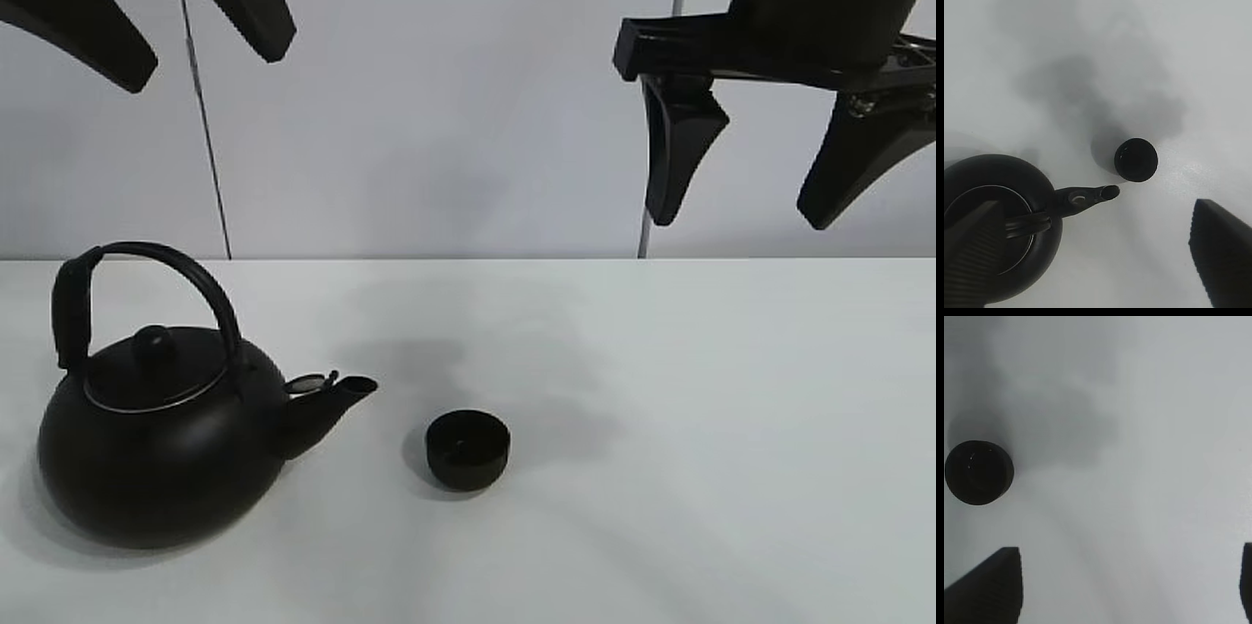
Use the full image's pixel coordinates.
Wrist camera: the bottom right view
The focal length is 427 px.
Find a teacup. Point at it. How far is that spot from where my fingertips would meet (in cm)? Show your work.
Where the fingertips would meet: pixel (1138, 599), depth: about 12.0 cm
Teacup: pixel (979, 472), depth: about 30.9 cm
Forward = object depth - fingertip depth = 30.9 - 12.0 = 18.9 cm
Right of the fingertips: about -10.6 cm
Down from the fingertips: about -4.3 cm
Total distance = sqrt(forward^2 + right^2 + down^2) = sqrt(18.9^2 + (-10.6)^2 + (-4.3)^2) = 22.1 cm
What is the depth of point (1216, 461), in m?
0.31
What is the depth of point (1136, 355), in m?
0.30
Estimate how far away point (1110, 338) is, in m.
0.30
